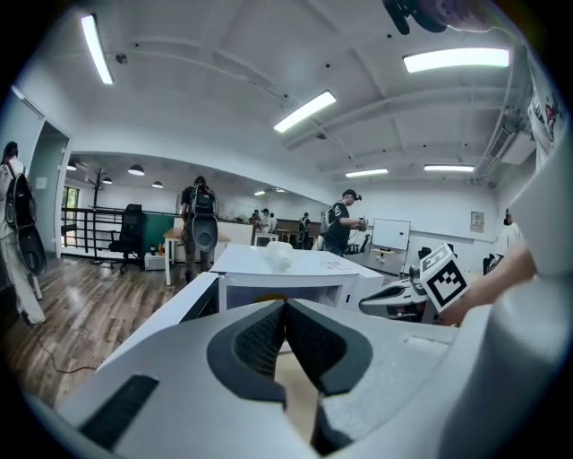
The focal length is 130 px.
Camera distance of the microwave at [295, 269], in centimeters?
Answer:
31.8 cm
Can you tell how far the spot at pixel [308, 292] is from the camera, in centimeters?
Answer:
46.2 cm
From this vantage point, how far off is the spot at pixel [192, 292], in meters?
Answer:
0.164 m
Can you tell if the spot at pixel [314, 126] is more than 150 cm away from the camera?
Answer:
yep
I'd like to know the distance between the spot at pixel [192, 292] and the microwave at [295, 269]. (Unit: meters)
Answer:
0.222 m
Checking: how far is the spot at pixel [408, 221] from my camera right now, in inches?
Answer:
134.5 in
